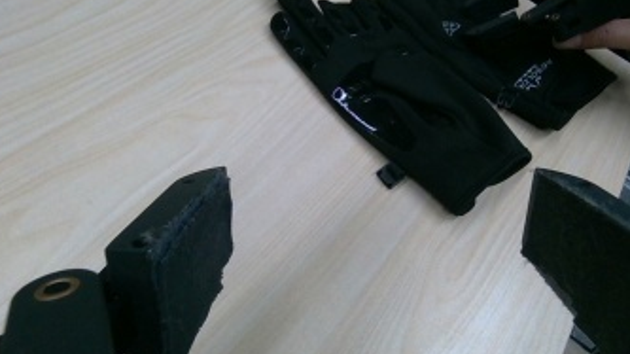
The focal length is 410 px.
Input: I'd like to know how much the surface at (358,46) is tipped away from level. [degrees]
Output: 9
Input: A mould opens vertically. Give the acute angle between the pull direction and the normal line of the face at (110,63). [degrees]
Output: 0
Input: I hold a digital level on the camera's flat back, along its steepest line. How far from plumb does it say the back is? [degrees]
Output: 58
